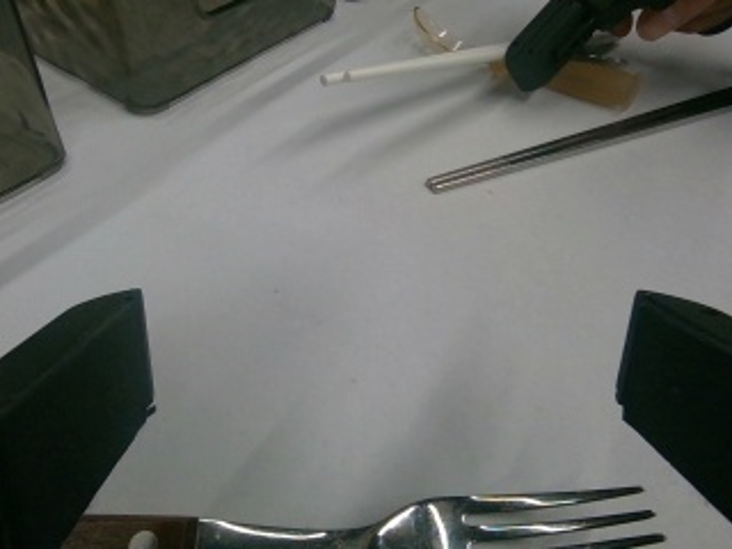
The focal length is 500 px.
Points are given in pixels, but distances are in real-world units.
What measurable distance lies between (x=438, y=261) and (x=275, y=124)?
0.096 meters

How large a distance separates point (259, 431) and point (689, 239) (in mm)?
192

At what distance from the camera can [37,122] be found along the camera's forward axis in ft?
0.529

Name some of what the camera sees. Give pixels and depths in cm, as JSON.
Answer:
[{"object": "wood-handled metal fork", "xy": [426, 527], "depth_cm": 12.1}]

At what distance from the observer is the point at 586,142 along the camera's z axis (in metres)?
0.244

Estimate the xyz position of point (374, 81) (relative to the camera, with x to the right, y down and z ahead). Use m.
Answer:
(0.004, -0.098, 0.252)

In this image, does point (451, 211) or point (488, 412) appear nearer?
point (488, 412)

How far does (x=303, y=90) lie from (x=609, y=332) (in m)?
0.168

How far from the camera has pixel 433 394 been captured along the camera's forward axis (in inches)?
5.77

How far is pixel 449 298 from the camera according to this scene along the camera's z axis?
0.171m

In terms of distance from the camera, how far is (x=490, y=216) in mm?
201

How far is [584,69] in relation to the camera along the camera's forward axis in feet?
0.873

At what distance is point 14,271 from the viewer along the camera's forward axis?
0.148m

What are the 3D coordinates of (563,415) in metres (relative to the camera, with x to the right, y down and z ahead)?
(0.058, 0.042, 0.150)

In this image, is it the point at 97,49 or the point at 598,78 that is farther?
the point at 598,78

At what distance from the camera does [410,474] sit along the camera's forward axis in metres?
0.131

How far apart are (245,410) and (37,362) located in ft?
0.258

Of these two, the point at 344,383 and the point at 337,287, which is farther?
the point at 337,287
